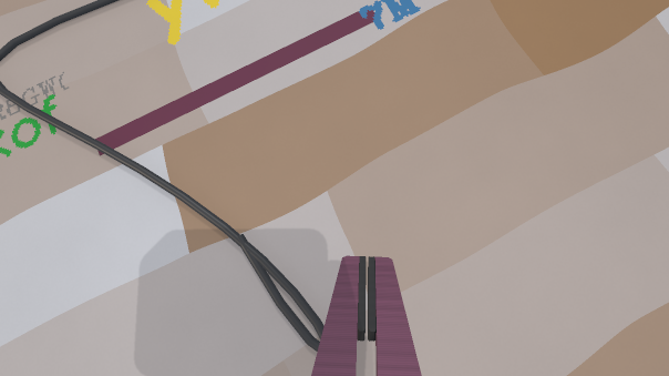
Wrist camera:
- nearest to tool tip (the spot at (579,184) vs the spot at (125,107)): the spot at (579,184)
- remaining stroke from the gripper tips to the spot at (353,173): 0.039 meters
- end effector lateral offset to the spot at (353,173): left by 0.005 meters
